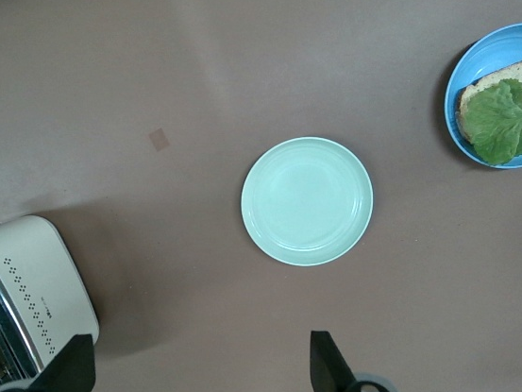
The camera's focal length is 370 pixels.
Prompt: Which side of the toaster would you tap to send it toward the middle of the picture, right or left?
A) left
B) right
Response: A) left

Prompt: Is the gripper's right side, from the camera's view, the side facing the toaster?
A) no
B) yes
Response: A) no

